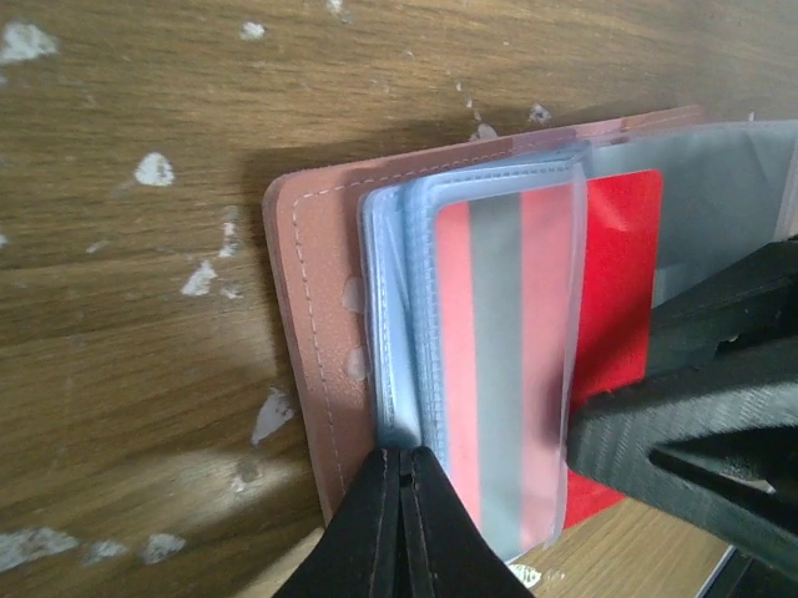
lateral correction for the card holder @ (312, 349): left
